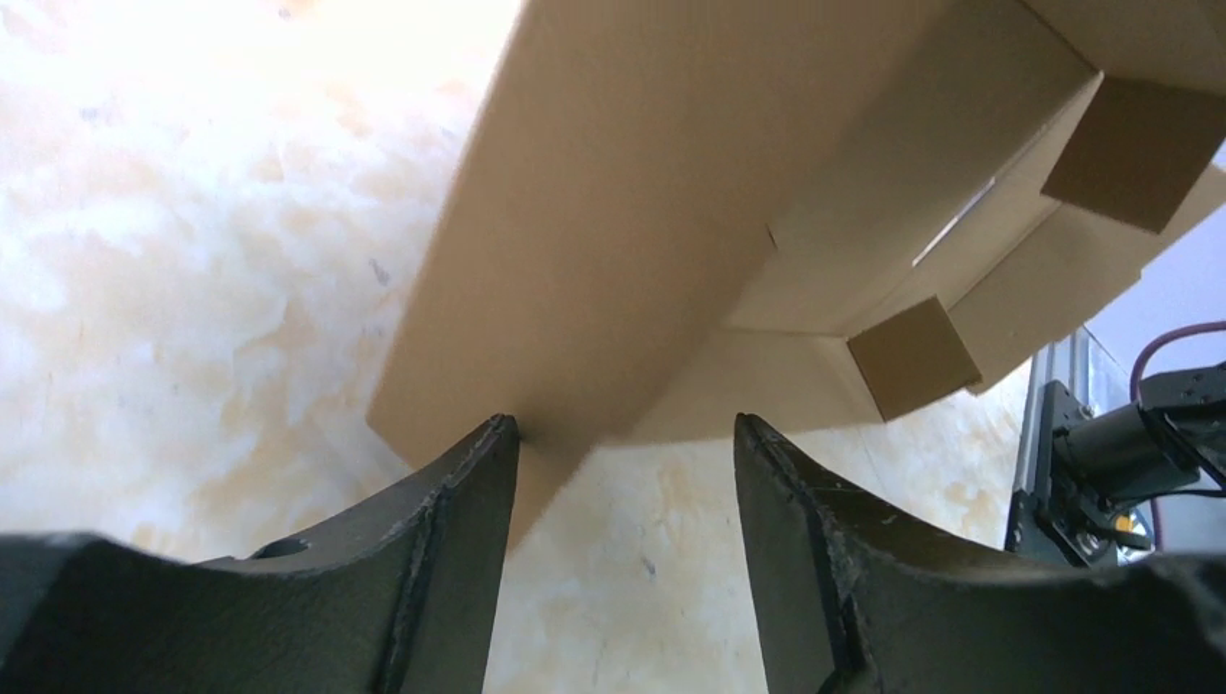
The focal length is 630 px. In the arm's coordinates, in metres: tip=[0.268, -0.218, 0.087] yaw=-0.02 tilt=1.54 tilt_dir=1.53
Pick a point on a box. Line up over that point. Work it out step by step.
Box: at (645, 295)
Going straight down, the gripper lands at: (623, 428)
Error right in the image ≈ -0.014 m, ignoring height (the point only appears right of the landing spot because of the viewpoint)
Error up in the image ≈ 0.010 m
Image right, in the arm's axes = (cos(yaw), sin(yaw)) = (cos(-0.02), sin(-0.02)) = (1.000, -0.020)
Image up, in the arm's axes = (-sin(yaw), cos(yaw)) = (0.020, 1.000)
Move = error right × image right + error up × image up = -0.014 × (1.000, -0.020) + 0.010 × (0.020, 1.000) = (-0.014, 0.010) m
Target = tip + move = (0.268, -0.218) + (-0.014, 0.010) = (0.254, -0.208) m
Length of the move = √((-0.014)² + 0.010²) = 0.017 m
Already lined up (within 0.02 m)? 0.017 < 0.02, so yes
